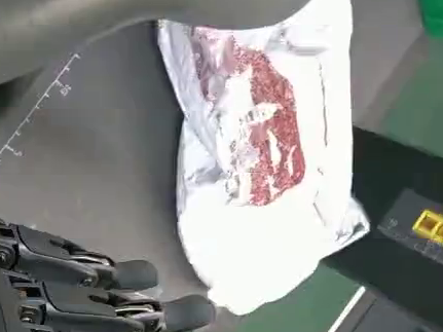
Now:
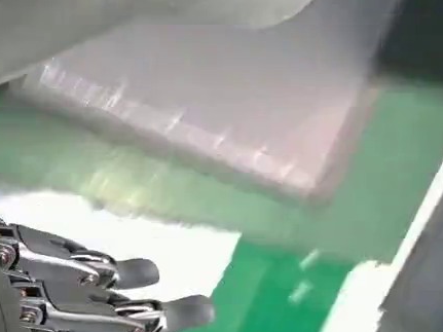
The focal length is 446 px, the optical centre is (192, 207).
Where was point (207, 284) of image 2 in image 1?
out of view
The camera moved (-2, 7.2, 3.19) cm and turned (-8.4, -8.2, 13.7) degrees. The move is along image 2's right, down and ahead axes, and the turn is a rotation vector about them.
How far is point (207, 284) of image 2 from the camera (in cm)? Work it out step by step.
In image 1: out of view, so can't triangulate
Depth by eye ≈ 51.6 cm
